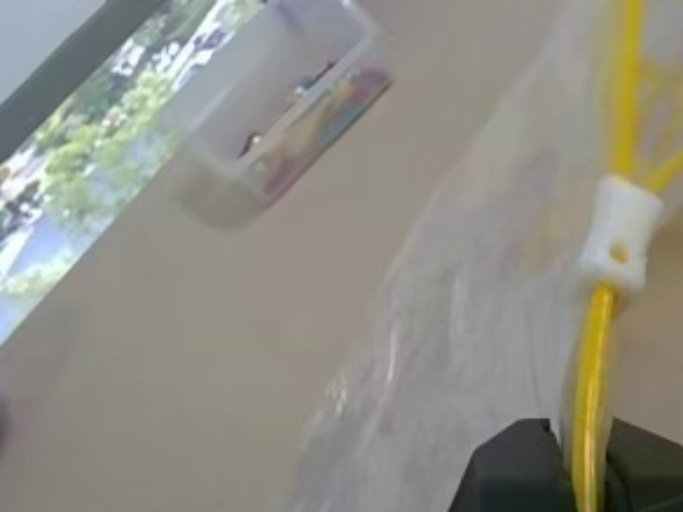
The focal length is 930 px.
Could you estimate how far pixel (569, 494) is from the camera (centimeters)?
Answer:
roughly 7.3 cm
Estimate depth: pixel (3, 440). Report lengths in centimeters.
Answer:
roughly 41.0 cm
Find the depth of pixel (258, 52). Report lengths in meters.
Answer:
roughly 0.460 m
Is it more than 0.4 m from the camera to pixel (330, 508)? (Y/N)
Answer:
N
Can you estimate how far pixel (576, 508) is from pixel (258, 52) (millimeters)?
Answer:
roughly 409 mm
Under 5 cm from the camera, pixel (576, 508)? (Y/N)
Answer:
N
